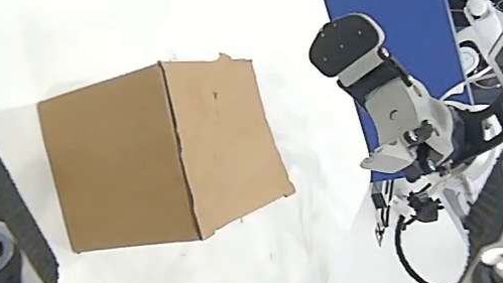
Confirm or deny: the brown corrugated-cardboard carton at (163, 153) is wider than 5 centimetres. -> yes
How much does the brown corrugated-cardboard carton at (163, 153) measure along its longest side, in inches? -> 4.5 inches
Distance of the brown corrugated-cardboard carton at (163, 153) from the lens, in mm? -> 213 millimetres
